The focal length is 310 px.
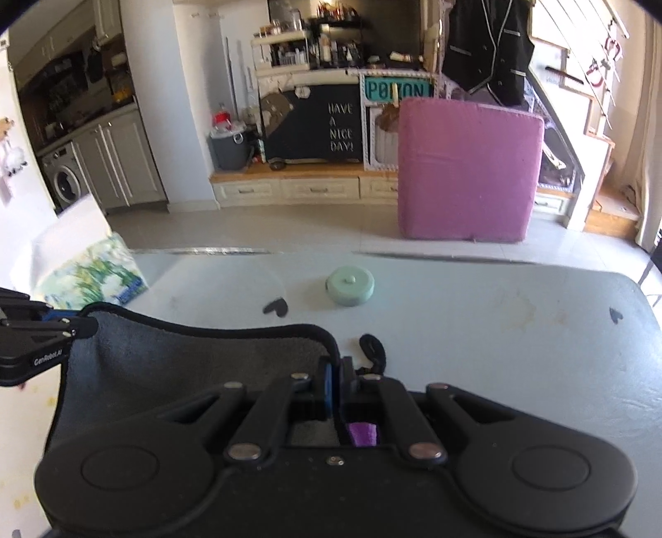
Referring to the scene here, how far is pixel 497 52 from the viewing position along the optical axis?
1004 millimetres

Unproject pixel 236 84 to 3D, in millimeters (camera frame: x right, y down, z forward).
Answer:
(-729, -1449, 1774)

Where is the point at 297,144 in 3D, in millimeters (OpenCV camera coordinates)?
(-244, -859, 1713)

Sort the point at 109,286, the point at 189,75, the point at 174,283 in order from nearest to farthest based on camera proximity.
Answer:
the point at 109,286 → the point at 174,283 → the point at 189,75

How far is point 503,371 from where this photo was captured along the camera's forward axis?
249 millimetres

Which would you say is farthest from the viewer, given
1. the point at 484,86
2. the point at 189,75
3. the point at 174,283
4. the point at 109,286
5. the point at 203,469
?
the point at 189,75

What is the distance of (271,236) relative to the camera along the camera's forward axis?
170.1cm

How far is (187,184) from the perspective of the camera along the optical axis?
1.897 meters

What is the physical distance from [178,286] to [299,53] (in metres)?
1.644

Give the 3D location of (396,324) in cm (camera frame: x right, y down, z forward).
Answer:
(5.8, 3.7, 29.9)

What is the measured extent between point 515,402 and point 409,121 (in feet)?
4.432

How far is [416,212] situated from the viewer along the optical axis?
150.1 centimetres

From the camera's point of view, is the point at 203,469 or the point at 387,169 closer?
the point at 203,469

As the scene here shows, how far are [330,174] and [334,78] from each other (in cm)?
57.7

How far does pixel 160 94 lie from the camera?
1409 mm

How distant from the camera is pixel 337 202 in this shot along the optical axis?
186.8 cm

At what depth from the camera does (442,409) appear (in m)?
0.073

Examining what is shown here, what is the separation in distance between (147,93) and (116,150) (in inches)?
23.80

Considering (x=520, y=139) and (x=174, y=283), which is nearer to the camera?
(x=174, y=283)

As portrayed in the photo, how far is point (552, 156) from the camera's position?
138.5 centimetres

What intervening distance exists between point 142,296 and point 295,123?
1.597 m

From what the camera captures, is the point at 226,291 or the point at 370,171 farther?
the point at 370,171

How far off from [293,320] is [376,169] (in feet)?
5.181
